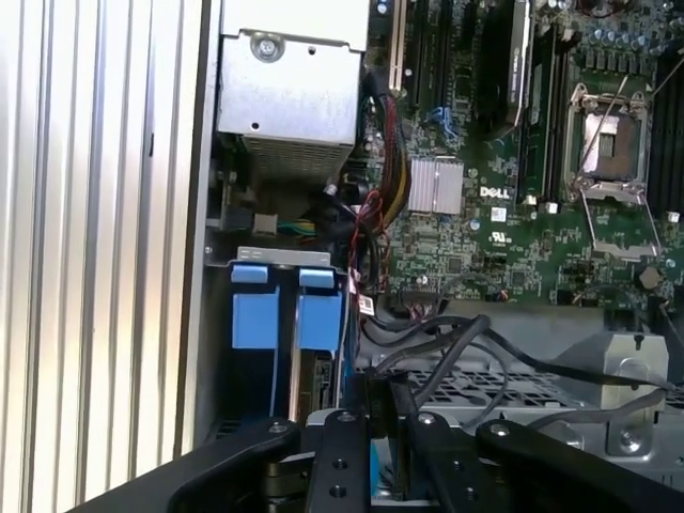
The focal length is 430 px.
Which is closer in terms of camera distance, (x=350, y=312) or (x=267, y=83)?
(x=267, y=83)

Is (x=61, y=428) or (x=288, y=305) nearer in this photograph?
(x=288, y=305)

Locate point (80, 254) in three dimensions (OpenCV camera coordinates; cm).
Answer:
(-20.3, -0.6, 32.7)

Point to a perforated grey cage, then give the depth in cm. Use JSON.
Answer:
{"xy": [482, 387], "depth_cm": 32.1}

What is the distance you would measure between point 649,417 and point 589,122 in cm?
24.2

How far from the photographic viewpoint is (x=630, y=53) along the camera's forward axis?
371 millimetres

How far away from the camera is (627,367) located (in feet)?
0.948

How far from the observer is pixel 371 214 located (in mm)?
277

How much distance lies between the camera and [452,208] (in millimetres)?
347

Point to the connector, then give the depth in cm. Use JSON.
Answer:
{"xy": [381, 404], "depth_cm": 13.8}

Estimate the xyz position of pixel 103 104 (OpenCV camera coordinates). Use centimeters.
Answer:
(-18.7, -12.4, 32.9)

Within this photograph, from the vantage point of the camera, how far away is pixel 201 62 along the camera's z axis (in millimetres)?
180

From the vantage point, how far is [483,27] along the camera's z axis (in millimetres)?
350

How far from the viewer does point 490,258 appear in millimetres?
355

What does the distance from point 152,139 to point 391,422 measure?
0.306 m

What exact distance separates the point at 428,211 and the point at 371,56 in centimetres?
13.2

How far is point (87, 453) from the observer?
328mm

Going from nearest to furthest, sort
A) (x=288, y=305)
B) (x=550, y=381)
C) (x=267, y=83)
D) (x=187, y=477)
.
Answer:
1. (x=187, y=477)
2. (x=267, y=83)
3. (x=288, y=305)
4. (x=550, y=381)

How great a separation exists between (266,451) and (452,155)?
0.306 meters
